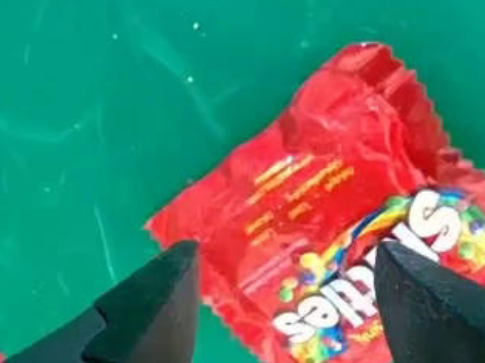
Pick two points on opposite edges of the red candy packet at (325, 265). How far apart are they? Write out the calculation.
Physical size ≈ 7.8 cm
Edge pixels: (238, 338), (461, 154)
Apparent size = sqrt((461 - 238)^2 + (338 - 154)^2) = 289 px
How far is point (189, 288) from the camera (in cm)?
9.1
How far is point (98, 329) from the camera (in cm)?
6.8
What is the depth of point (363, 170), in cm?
12.4
